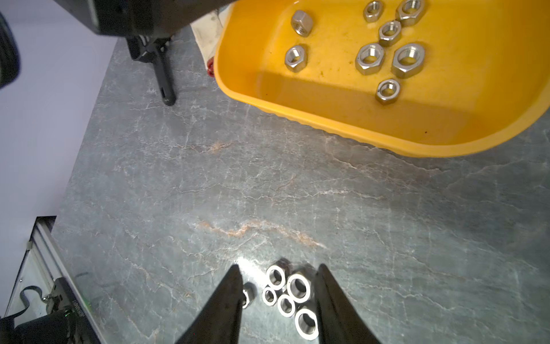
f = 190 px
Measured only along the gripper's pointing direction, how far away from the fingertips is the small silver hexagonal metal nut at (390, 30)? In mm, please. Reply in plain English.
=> Depth-wise, along the approach, the small silver hexagonal metal nut at (390, 30) lies in front of the fingers by 162 millimetres.
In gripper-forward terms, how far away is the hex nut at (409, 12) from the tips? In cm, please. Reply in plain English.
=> The fingertips would draw level with the hex nut at (409, 12) after a forward move of 16.3 centimetres.
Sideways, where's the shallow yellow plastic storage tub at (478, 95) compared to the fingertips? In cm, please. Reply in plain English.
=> Relative to the jaws, the side-to-side position of the shallow yellow plastic storage tub at (478, 95) is 16.1 centimetres right.
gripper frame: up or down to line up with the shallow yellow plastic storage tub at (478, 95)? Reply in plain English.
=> To aim directly at the shallow yellow plastic storage tub at (478, 95), the end effector must shift, in its own frame, up.
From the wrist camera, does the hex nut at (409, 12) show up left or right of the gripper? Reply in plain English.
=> The lateral correction needed for the hex nut at (409, 12) is to the right.
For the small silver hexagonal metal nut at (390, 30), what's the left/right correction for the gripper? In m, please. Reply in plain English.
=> Compared with the fingertips, the small silver hexagonal metal nut at (390, 30) sits off to the side by 0.110 metres right.
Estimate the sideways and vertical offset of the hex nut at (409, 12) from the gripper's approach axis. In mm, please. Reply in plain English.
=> To center the hex nut at (409, 12) on the tool axis, the gripper moves 125 millimetres right and 129 millimetres up.
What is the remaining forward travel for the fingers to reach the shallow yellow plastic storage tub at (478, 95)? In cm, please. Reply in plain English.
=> Along the gripper's pointing direction, the shallow yellow plastic storage tub at (478, 95) lies ahead of the fingertips by 10.1 centimetres.
